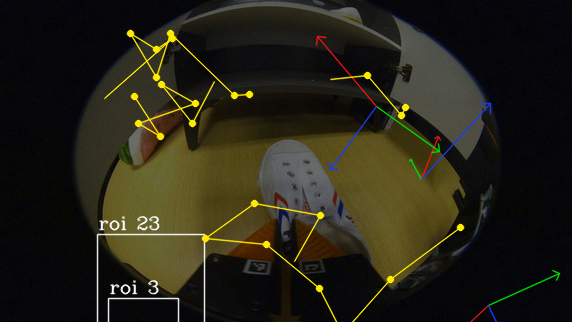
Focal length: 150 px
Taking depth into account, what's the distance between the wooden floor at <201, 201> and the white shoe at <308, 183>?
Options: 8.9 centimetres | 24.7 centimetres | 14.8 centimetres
14.8 centimetres
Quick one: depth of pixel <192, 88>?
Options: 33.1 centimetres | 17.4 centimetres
17.4 centimetres
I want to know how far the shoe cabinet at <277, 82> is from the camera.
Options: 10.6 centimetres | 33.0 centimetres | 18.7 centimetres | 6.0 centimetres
18.7 centimetres
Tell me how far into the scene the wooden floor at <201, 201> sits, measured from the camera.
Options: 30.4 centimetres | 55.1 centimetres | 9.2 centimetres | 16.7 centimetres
16.7 centimetres
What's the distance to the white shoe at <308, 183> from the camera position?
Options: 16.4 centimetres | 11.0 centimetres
16.4 centimetres
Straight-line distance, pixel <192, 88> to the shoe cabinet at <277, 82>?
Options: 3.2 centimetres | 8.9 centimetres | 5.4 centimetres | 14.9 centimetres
14.9 centimetres
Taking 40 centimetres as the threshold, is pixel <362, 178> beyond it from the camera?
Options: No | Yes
No
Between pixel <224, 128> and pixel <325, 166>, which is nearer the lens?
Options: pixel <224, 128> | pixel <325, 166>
pixel <325, 166>
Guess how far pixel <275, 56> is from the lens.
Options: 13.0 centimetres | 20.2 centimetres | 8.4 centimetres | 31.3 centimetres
31.3 centimetres
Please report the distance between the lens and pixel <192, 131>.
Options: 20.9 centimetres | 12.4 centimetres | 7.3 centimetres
20.9 centimetres
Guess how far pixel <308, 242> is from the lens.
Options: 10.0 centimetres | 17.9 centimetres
10.0 centimetres
